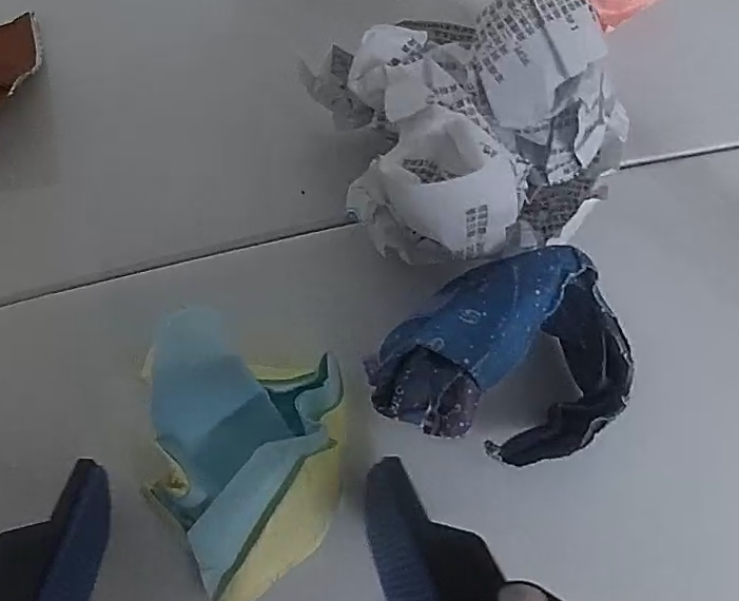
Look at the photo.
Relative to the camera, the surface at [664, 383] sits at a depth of 14.9 cm.
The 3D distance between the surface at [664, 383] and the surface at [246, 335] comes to 10.2 cm.
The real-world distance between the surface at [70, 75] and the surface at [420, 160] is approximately 10.4 cm.
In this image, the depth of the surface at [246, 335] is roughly 13.7 cm.
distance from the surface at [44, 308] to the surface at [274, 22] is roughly 9.9 cm
